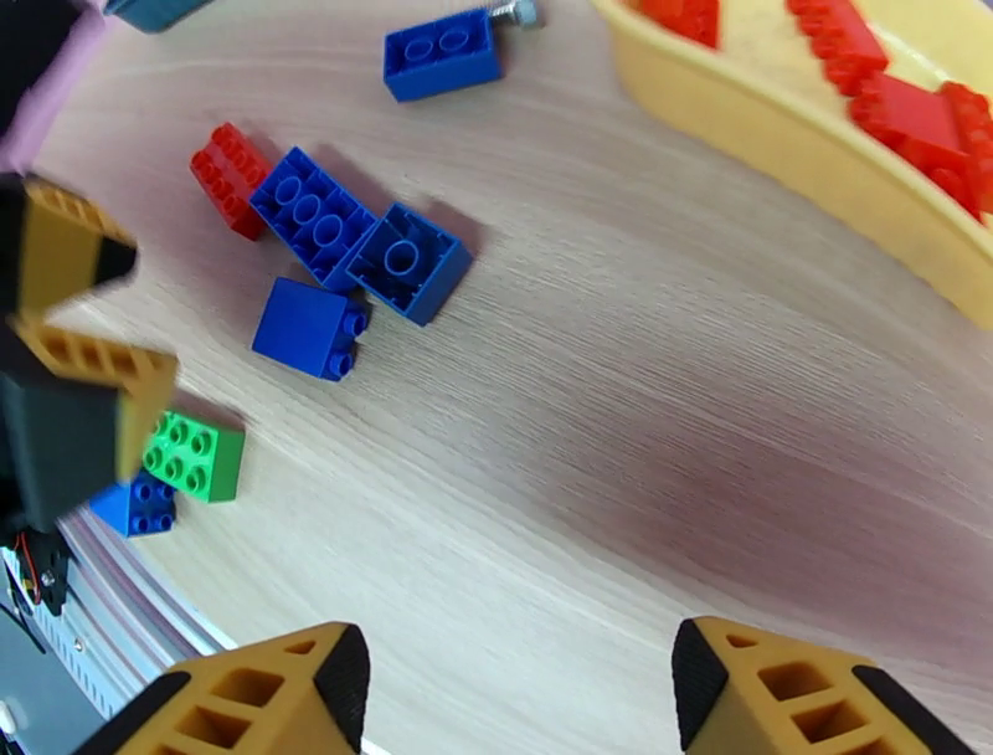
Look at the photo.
With a tolerance of 50 mm, is the gripper pointed at the yellow tray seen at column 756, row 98? Yes or no?
=> no
the move, not forward, that aims the claw at the blue brick seen at column 440, row 56? Tell me briefly.
=> Go 34 mm to the left and 127 mm up.
The yellow tray: still ahead of the fingertips after they advance 50 mm in the direction they face? Yes or no?
=> yes
Which is closer to the end-of-arm tool, the silver screw seen at column 521, row 14 or the green lego? Tell me briefly.
=> The answer is the green lego.
Quick check: fingertips to the blue brick seen at column 440, row 56, along the approach axis, how far? Tell me briefly.
=> Something like 178 mm.
